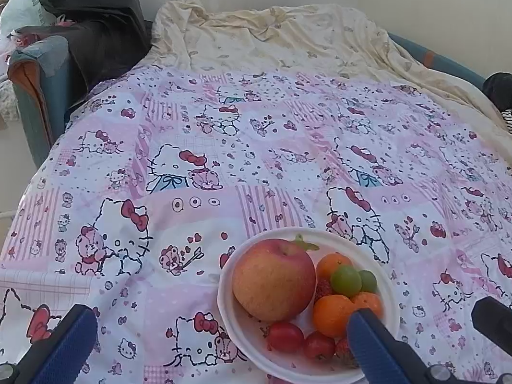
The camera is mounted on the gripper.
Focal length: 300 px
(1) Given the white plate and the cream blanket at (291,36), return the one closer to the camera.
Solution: the white plate
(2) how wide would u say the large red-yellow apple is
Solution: roughly 0.079 metres
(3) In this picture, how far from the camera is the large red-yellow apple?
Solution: roughly 0.247 metres
